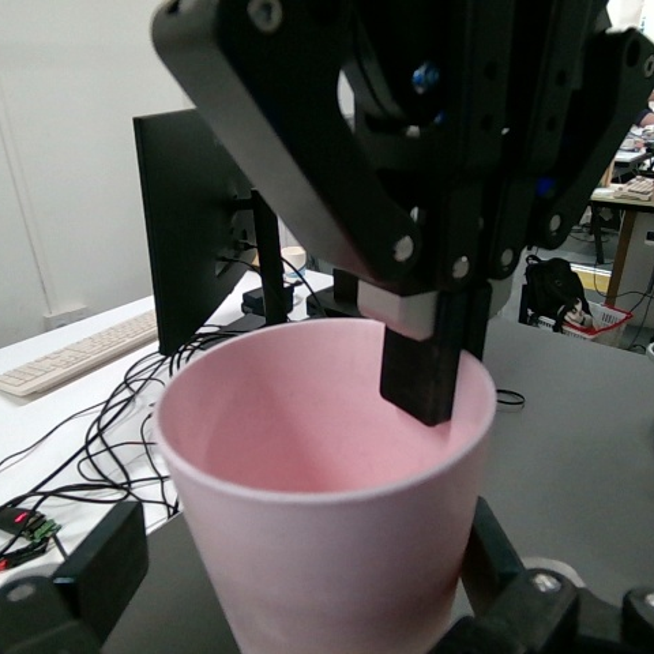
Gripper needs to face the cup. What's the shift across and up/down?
10mm to the right and 35mm up
